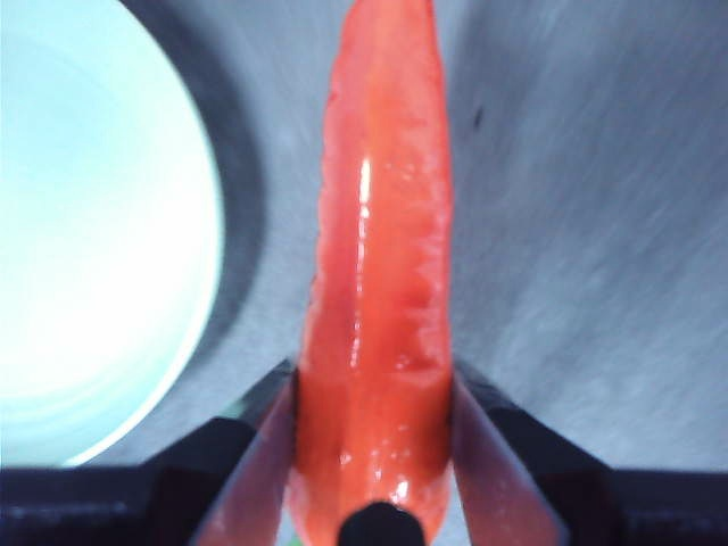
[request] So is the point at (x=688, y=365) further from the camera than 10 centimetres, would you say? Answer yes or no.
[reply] Yes.
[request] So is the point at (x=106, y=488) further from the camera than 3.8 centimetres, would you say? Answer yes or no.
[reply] Yes.
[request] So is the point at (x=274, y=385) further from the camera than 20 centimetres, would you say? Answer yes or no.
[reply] No.
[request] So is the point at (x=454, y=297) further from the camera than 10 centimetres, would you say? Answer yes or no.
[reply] Yes.
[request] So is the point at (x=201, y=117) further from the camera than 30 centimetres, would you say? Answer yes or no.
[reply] No.
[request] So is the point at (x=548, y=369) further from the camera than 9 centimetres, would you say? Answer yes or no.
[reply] Yes.
